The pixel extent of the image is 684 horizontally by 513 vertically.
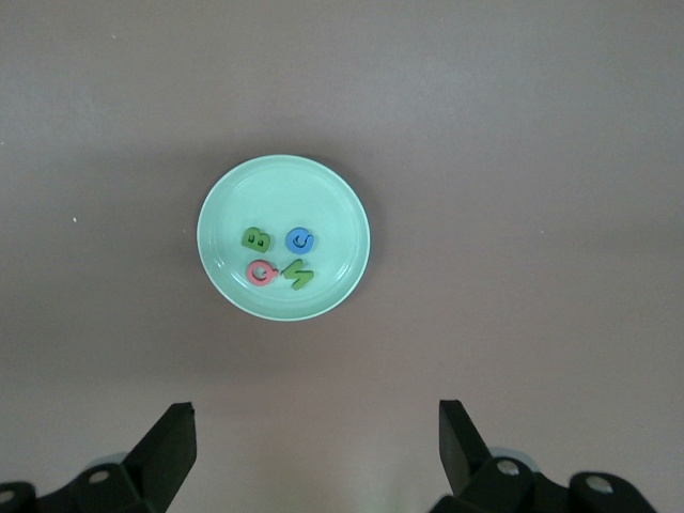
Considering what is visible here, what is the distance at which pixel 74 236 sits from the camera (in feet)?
1.632

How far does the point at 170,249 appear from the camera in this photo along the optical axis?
504 mm

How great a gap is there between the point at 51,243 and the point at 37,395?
228 millimetres

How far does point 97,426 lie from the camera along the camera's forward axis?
580 mm

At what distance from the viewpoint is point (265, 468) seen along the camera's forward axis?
0.602m

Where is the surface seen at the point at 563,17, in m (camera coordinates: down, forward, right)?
(-0.252, 0.429, 0.229)

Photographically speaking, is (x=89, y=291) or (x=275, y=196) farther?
(x=89, y=291)

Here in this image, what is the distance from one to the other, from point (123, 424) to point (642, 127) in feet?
2.500

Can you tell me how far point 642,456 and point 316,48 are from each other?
0.712 m

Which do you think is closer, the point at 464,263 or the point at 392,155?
the point at 392,155

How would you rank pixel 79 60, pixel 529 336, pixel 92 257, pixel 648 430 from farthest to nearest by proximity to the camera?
pixel 648 430
pixel 529 336
pixel 92 257
pixel 79 60

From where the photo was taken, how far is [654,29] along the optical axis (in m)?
0.432

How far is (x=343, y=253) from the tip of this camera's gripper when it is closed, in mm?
343

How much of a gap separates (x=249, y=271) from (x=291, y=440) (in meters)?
0.260

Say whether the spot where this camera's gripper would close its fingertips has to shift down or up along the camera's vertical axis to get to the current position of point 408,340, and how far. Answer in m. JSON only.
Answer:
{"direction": "down", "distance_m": 0.048}

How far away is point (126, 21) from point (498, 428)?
680mm

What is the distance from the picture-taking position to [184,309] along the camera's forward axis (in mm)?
527

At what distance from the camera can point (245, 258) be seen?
503 mm

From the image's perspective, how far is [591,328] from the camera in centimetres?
53.7

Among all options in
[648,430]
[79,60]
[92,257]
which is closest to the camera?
[79,60]

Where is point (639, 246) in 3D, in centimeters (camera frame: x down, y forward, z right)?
(-1.5, 50.3, 36.2)

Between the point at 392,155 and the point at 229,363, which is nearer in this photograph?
the point at 392,155

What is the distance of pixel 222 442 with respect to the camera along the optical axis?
588mm

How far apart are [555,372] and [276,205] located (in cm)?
43.0

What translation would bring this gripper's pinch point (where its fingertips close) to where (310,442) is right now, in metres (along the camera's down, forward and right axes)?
(0.204, 0.425, -0.038)

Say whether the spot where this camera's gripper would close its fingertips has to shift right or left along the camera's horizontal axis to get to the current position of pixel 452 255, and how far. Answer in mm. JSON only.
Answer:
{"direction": "right", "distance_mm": 143}

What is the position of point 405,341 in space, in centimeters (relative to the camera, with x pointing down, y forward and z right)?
(10.9, 54.2, 8.0)
